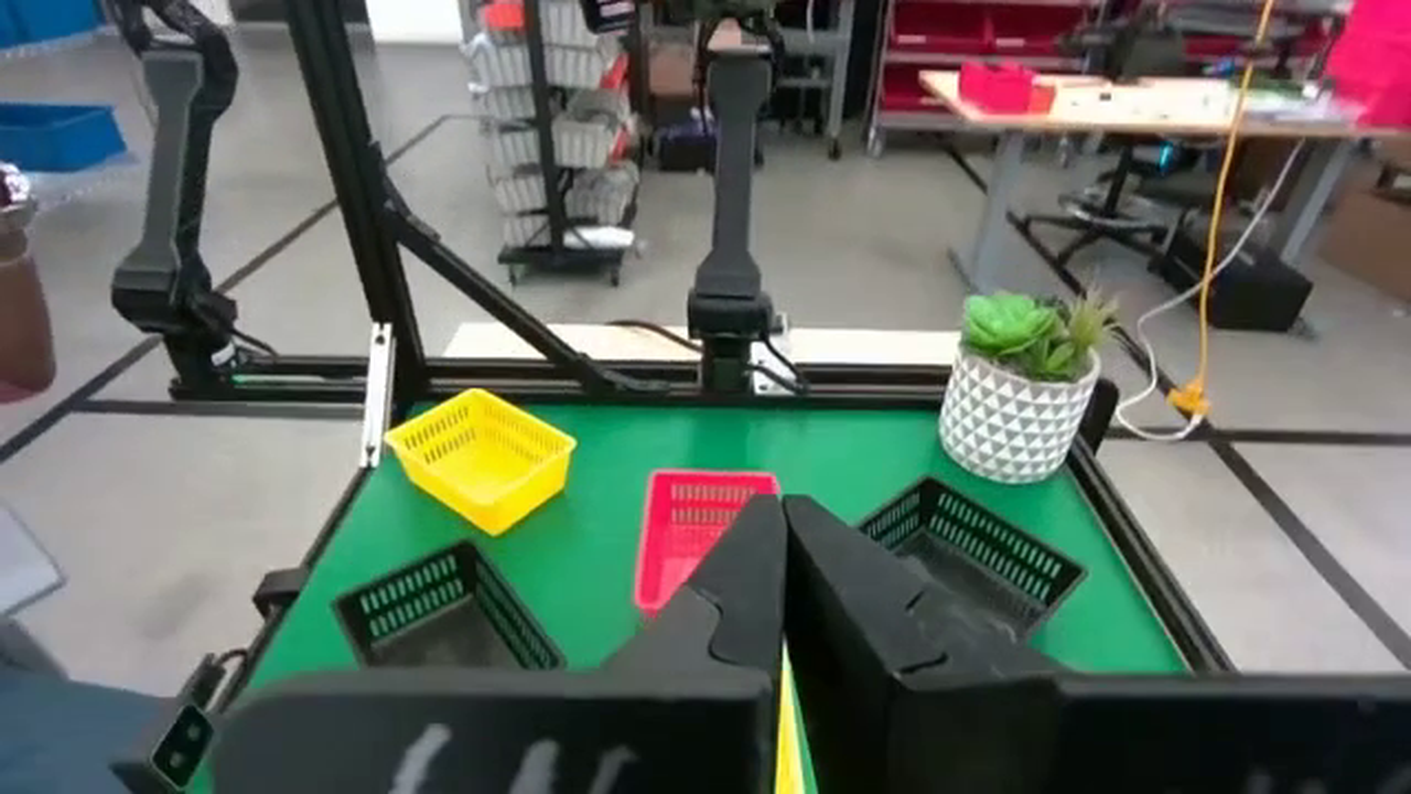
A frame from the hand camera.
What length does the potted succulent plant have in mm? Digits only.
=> 174
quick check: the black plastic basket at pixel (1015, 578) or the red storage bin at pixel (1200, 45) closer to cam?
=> black plastic basket
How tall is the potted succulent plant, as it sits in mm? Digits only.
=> 156
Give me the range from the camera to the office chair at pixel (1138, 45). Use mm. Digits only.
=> 2496
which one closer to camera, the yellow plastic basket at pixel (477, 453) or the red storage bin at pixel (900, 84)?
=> yellow plastic basket
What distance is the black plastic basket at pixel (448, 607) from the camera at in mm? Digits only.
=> 563
